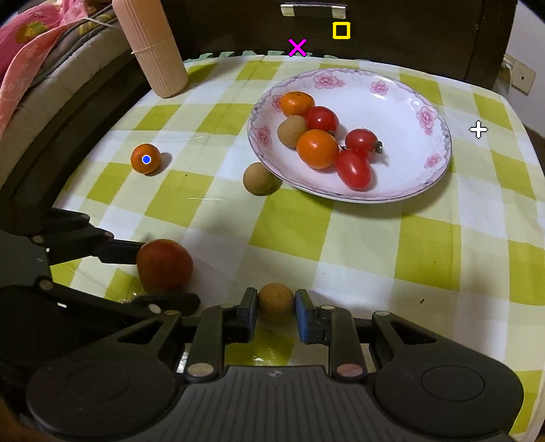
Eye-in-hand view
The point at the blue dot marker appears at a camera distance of 0.23 m.
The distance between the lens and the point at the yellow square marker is 0.26 m.
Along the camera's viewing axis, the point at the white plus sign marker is 0.20 m out.
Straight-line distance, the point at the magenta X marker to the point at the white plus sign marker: 0.28 m.
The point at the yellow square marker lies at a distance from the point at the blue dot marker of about 0.31 m.
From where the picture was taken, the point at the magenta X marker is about 0.31 m away.
